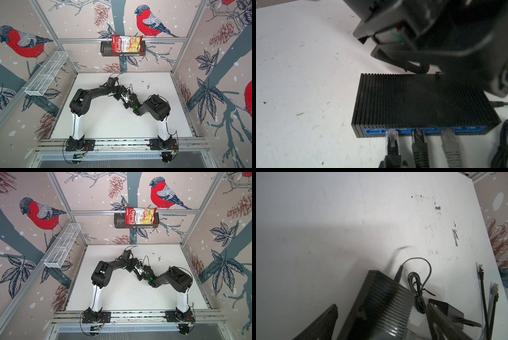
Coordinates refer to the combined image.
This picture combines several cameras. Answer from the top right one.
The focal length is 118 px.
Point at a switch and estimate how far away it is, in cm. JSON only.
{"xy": [422, 101], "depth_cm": 12.3}
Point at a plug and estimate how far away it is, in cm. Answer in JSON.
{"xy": [392, 139], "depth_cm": 10.3}
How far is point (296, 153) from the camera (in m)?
0.116
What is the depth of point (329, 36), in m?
0.252
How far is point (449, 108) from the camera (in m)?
0.117
